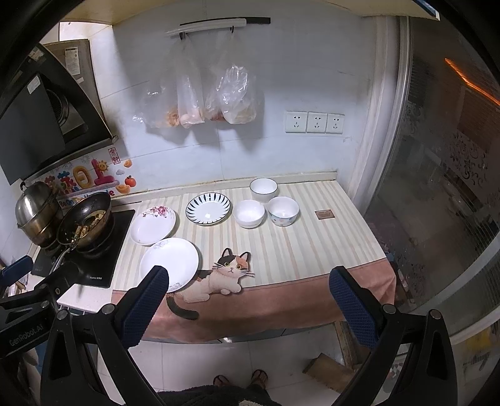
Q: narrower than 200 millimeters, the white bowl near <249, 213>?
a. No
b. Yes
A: b. Yes
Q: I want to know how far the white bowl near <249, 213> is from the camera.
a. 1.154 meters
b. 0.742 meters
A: b. 0.742 meters
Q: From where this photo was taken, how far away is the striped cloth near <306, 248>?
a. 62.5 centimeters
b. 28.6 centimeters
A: a. 62.5 centimeters
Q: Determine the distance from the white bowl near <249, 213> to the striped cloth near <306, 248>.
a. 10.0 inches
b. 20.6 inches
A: a. 10.0 inches
